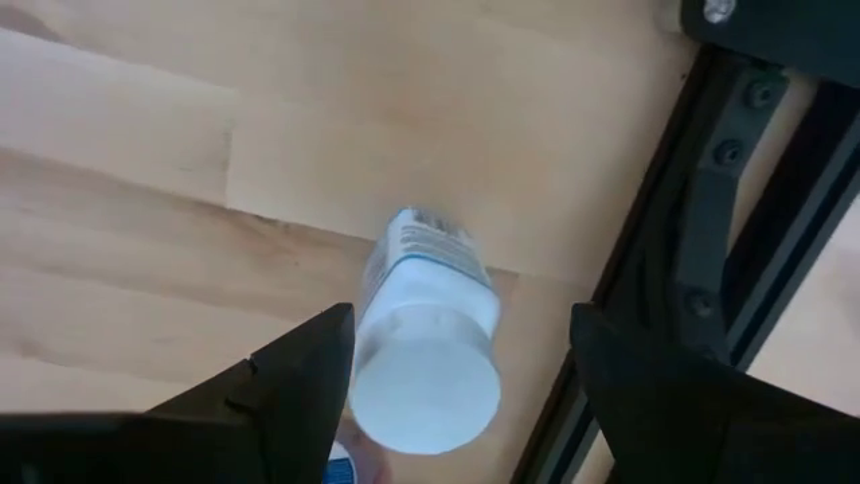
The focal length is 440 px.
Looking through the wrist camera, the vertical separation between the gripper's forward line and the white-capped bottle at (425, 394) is 0.021m down.
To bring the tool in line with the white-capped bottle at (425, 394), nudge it left.
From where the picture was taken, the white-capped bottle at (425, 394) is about 0.114m away.
